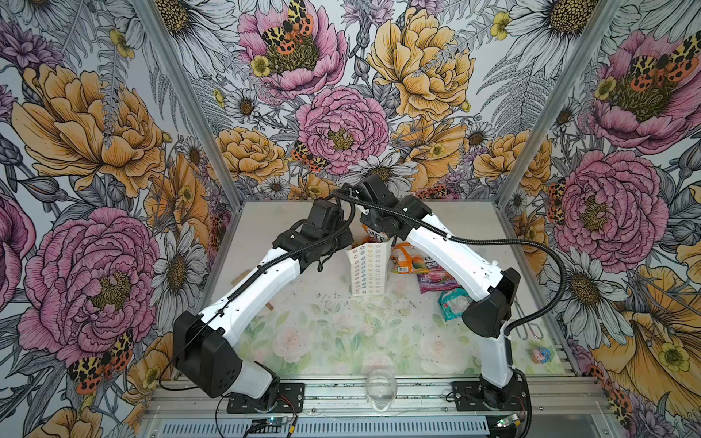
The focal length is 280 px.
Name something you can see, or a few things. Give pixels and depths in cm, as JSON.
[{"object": "aluminium front rail", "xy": [432, 407], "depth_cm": 74.5}, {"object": "clear glass bowl", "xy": [381, 385], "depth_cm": 78.9}, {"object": "small colourful toy", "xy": [541, 356], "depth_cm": 77.4}]
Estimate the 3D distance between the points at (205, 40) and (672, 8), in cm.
113.5
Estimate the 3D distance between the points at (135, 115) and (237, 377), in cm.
68.9
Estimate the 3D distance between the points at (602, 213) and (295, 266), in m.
0.84
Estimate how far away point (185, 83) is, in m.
0.86
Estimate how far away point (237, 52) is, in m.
0.82
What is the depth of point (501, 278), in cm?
49.9
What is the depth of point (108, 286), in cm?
62.9
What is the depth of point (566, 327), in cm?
89.8
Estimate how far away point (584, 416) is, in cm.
75.1
